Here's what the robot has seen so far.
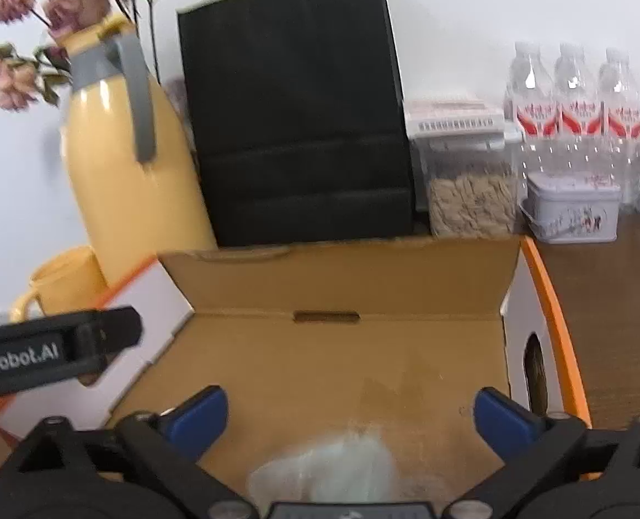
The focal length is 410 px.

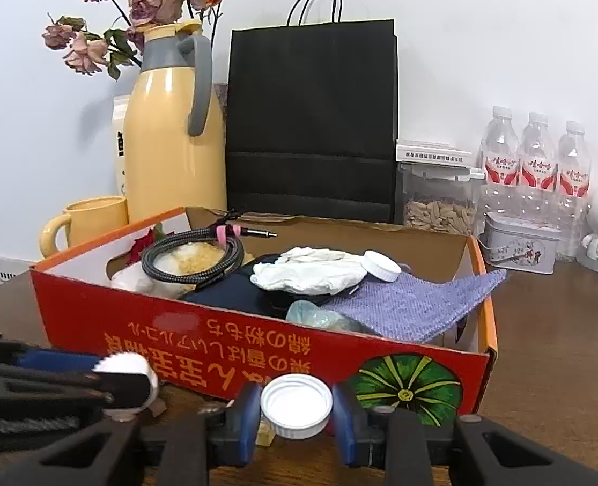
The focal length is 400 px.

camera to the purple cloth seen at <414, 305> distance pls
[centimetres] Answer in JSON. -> {"value_cm": 24.1}
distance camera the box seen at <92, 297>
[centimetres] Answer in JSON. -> {"value_cm": 24.1}
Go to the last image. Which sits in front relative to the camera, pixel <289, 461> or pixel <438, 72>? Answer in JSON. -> {"value": "pixel <289, 461>"}
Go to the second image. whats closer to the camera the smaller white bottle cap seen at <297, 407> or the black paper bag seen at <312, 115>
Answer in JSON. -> {"value": "smaller white bottle cap"}
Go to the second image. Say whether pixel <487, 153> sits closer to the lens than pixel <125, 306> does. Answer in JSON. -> {"value": false}
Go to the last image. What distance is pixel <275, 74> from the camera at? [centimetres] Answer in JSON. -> {"value_cm": 56.0}
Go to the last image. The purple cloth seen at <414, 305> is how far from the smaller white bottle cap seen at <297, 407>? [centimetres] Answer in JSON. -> {"value_cm": 12.9}
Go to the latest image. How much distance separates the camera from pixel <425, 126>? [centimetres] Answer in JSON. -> {"value_cm": 61.4}
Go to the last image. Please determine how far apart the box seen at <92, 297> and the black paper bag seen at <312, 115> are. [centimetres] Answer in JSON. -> {"value_cm": 41.4}
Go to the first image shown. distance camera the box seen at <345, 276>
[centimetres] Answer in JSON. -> {"value_cm": 32.8}
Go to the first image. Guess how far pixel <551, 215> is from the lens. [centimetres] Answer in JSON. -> {"value_cm": 39.3}
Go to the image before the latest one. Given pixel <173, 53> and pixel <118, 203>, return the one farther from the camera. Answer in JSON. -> {"value": "pixel <173, 53>"}
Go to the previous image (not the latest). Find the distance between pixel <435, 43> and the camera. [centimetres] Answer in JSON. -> {"value_cm": 46.8}
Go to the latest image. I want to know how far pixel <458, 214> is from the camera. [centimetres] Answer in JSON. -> {"value_cm": 50.5}
